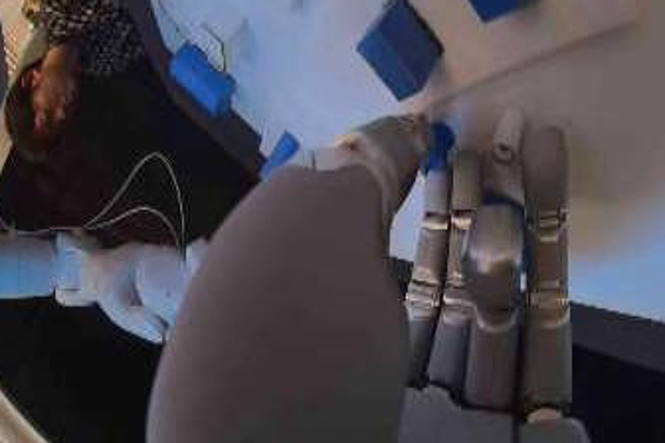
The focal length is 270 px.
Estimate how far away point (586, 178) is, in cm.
8.5
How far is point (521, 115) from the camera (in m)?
0.084
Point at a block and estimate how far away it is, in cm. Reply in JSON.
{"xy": [396, 46], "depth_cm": 7.0}
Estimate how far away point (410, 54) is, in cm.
7.3
